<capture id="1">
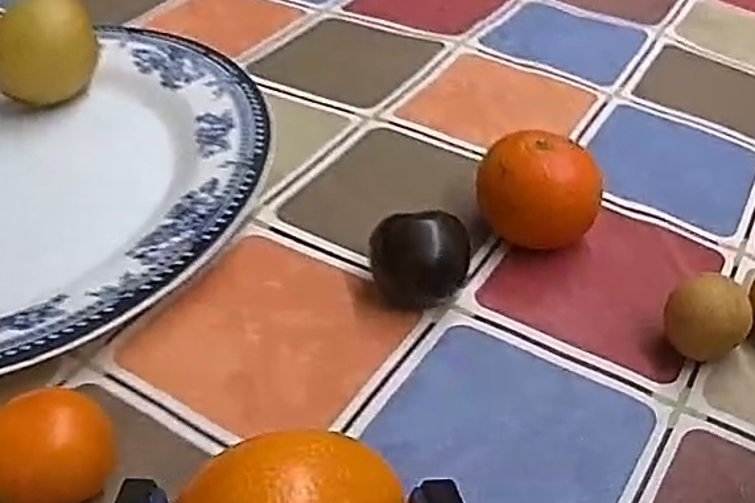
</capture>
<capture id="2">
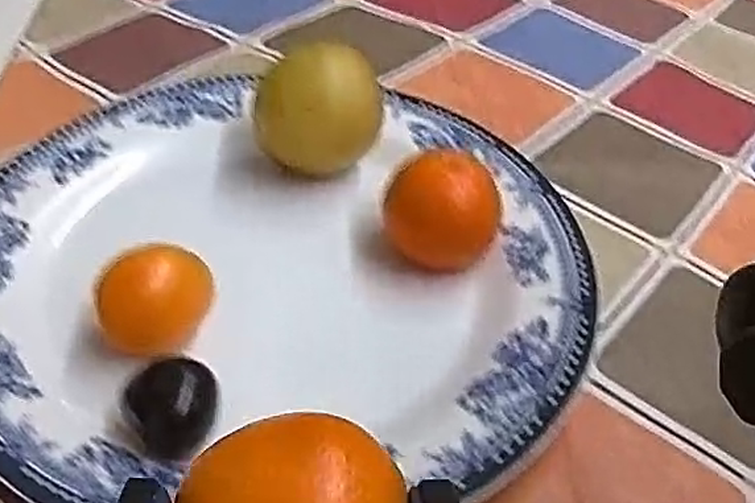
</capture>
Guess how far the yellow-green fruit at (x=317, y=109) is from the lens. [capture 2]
The depth is 27.6 cm.
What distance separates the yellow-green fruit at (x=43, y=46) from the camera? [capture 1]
30.5 cm or so.
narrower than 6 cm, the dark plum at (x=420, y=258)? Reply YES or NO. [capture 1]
YES
